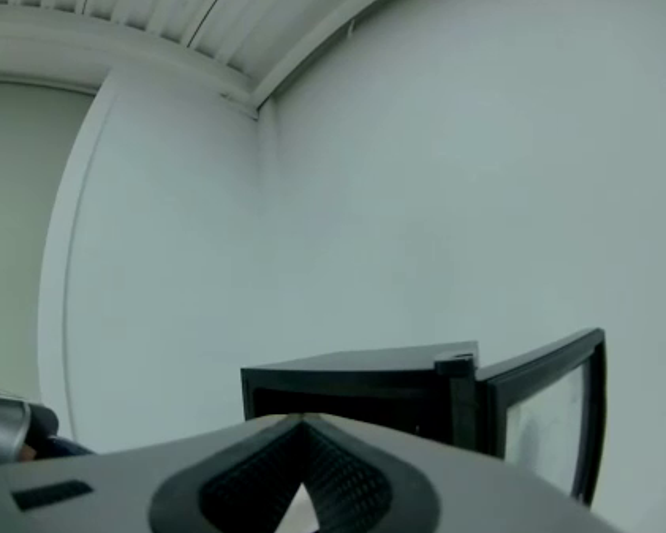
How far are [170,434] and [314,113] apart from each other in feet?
5.55

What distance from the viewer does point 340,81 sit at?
3.796 feet

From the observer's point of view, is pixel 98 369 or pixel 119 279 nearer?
pixel 98 369

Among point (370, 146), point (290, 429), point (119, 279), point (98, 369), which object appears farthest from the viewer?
point (370, 146)

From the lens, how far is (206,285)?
0.96 m

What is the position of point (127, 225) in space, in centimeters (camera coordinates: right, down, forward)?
(-81.7, -18.8, 76.3)

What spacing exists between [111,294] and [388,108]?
134.1cm

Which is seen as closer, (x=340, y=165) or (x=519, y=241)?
(x=519, y=241)

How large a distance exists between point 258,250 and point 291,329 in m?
0.47

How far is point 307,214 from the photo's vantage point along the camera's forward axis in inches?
44.33

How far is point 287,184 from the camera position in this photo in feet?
4.12

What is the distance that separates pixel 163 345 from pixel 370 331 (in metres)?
0.80

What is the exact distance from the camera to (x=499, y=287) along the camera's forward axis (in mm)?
642

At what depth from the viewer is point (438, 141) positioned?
0.81 meters

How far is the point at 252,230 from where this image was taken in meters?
1.24

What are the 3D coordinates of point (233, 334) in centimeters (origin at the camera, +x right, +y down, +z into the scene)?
(-44.6, 30.3, 98.5)

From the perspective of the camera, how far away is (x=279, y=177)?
1.30 m

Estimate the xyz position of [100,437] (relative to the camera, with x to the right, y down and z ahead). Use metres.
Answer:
(-0.782, 0.567, 0.464)

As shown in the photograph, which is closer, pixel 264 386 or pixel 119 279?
pixel 264 386

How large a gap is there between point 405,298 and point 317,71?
4.779 feet

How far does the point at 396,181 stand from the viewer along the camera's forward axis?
2.932 feet

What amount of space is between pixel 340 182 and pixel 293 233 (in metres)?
0.33

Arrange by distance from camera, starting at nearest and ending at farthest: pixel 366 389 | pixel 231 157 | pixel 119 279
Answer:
pixel 366 389, pixel 119 279, pixel 231 157
